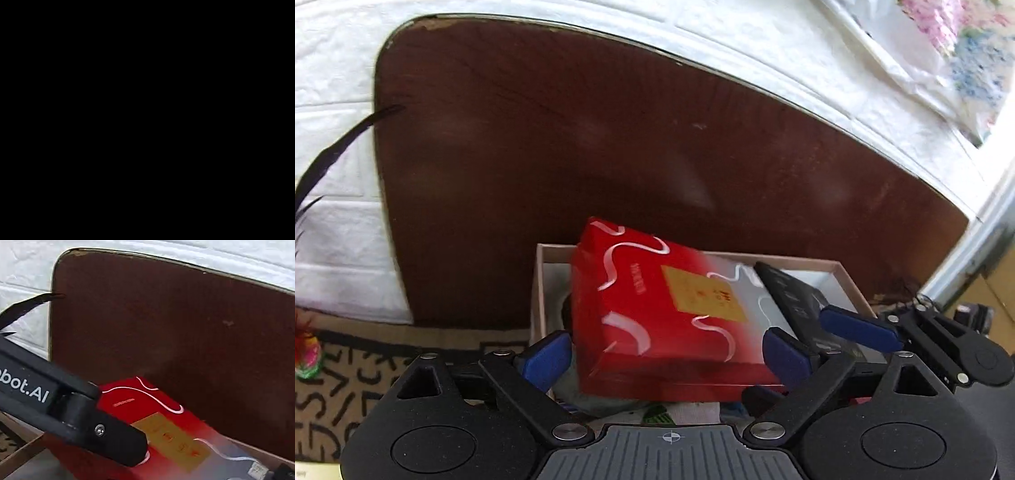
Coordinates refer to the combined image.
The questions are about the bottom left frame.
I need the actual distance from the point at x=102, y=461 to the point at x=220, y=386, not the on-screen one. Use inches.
About 5.2 in apart.

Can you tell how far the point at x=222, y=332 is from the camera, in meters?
I'd estimate 0.251 m.

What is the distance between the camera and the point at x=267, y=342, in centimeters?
The depth is 23.2 cm.

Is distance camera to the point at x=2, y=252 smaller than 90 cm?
Yes.

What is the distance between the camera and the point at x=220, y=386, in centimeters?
Roughly 26.1 cm.

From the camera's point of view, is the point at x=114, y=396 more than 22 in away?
No.

